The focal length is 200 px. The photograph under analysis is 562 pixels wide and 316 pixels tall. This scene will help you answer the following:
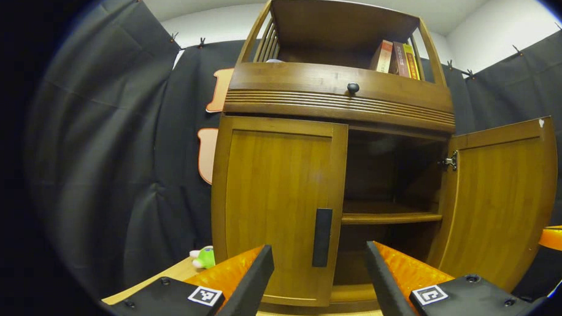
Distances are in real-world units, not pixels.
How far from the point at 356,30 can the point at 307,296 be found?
41.35 inches

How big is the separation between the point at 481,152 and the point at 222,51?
137.7 cm

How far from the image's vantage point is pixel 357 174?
27.52 inches

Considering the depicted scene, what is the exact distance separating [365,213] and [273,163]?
257mm

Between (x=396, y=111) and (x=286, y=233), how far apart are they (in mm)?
382

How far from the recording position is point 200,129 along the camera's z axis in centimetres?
99.2

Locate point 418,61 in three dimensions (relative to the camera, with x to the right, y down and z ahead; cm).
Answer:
(46.7, -40.0, 49.2)

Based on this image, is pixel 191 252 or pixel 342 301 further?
pixel 191 252

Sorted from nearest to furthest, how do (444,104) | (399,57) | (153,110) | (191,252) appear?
(444,104) → (399,57) → (191,252) → (153,110)

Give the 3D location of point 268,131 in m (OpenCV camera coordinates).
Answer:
(-0.027, -0.063, 0.400)

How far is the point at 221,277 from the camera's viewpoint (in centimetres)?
9.2

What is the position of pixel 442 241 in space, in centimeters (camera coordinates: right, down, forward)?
(37.0, 23.2, 30.8)

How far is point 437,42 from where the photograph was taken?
1.10 metres

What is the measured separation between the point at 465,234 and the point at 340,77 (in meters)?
0.48

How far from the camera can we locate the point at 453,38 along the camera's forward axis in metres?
1.03

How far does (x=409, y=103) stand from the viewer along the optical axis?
1.174 ft

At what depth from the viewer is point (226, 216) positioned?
40.2cm

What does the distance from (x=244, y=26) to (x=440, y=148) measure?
1.51 metres

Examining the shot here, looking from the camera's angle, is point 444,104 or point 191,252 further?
point 191,252

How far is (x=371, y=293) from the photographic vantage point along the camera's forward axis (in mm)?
387

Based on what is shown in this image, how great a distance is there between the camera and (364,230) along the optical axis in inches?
26.97

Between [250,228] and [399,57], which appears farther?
[399,57]

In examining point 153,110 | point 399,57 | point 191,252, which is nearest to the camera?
point 399,57
